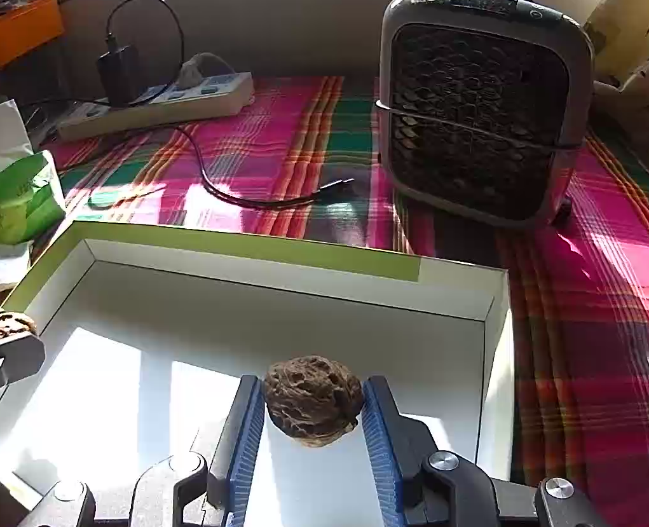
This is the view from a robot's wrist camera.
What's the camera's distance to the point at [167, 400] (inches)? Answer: I'd estimate 6.2 in.
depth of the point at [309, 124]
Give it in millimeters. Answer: Looks like 345 mm.
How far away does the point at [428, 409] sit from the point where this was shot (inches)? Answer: Looks like 5.8 in.
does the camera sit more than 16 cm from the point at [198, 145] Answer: yes
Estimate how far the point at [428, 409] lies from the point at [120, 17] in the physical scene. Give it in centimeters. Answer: About 64.7 cm apart.
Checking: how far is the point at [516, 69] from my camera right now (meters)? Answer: About 0.155 m from the camera.
